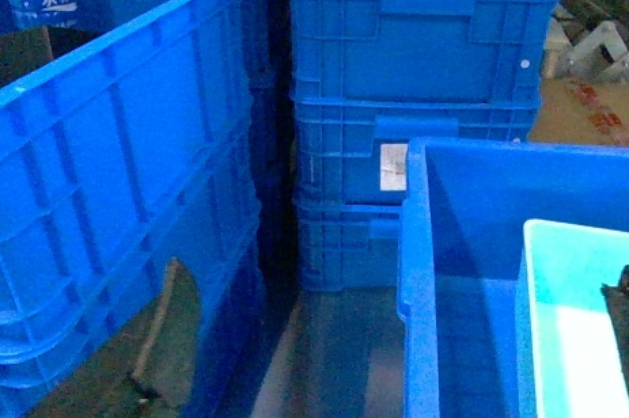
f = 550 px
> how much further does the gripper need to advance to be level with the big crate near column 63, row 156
Approximately 21.4 cm.
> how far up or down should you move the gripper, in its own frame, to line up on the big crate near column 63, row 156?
Down 9.0 cm.
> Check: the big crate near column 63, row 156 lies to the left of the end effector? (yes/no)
Yes.
